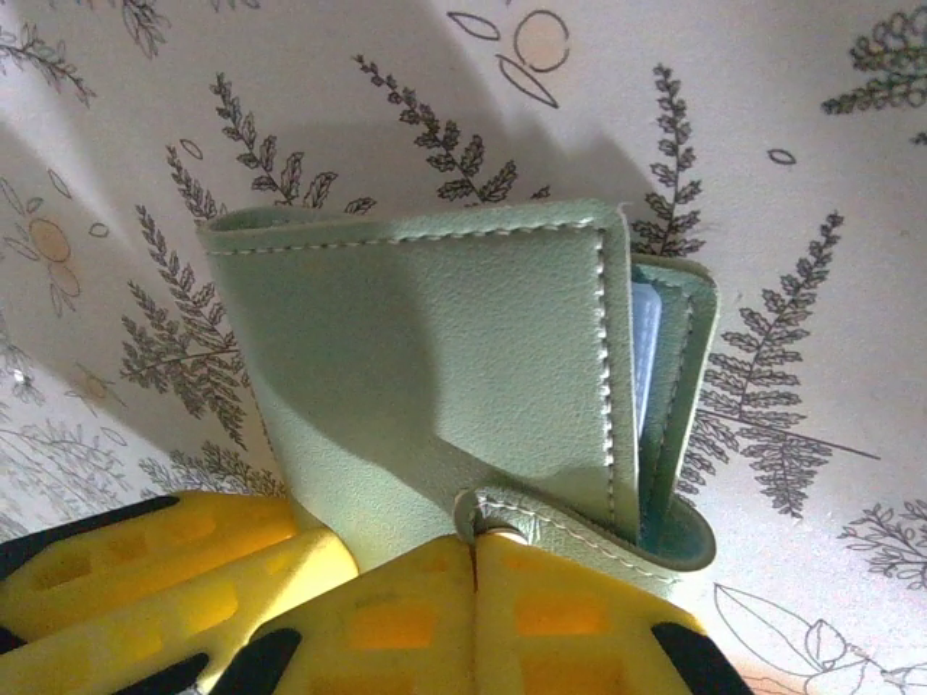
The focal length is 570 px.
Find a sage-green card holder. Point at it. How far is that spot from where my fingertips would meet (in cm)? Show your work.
Where the fingertips would meet: at (474, 562), depth ≈ 9.3 cm
Sage-green card holder: at (439, 358), depth ≈ 8.7 cm
Ahead = object depth − fingertip depth = 8.7 − 9.3 = -0.6 cm
Right of the fingertips ≈ -0.5 cm
Down from the fingertips ≈ -3.4 cm
Total distance = √(ahead² + right² + down²) = √((-0.6)² + (-0.5)² + (-3.4)²) = 3.5 cm
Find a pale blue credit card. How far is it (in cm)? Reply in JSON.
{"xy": [645, 300], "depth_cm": 7.6}
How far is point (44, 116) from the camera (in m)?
0.115
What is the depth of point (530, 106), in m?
0.078
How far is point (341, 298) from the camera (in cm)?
8.8
